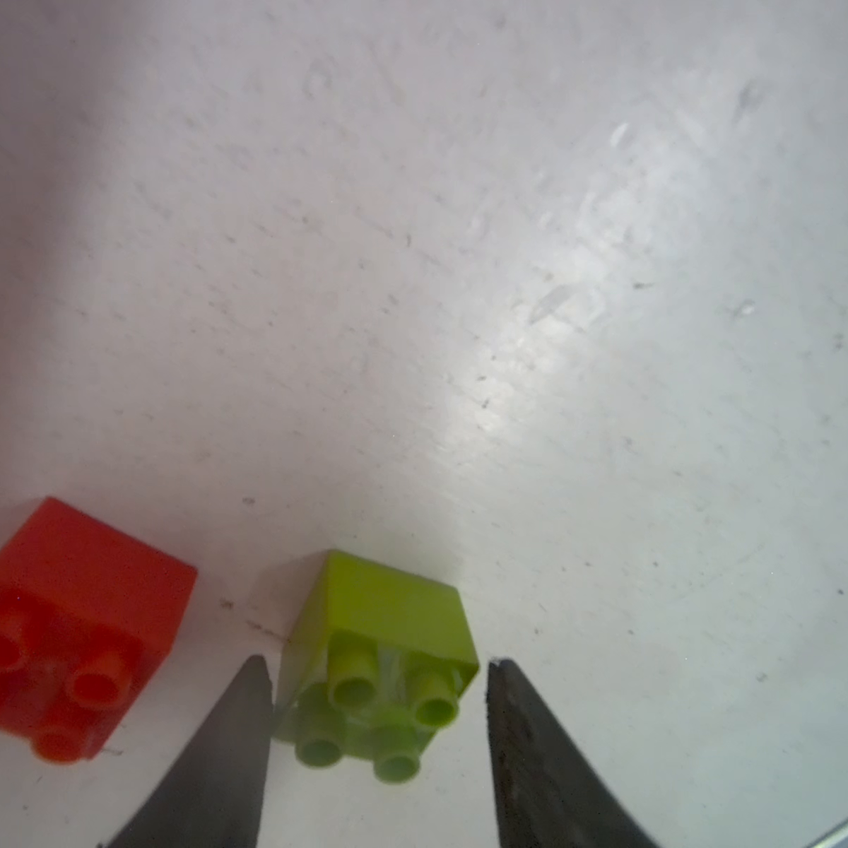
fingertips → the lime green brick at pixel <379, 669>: 1.2cm
